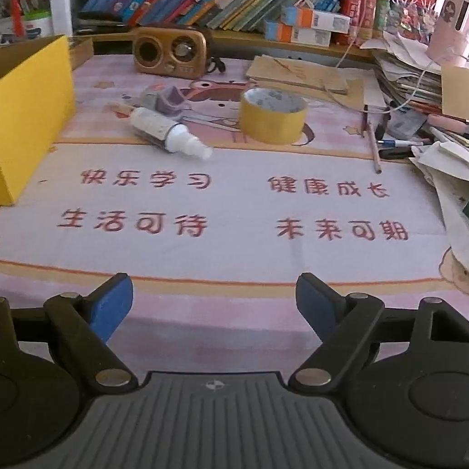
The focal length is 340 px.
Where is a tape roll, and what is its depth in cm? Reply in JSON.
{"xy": [272, 113], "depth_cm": 38.2}
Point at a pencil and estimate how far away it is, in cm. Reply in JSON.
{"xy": [373, 142], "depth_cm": 41.6}
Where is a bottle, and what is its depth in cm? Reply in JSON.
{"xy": [165, 131], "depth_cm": 36.0}
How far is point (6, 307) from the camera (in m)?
0.075
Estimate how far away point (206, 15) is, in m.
0.699
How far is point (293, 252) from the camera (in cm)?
27.6
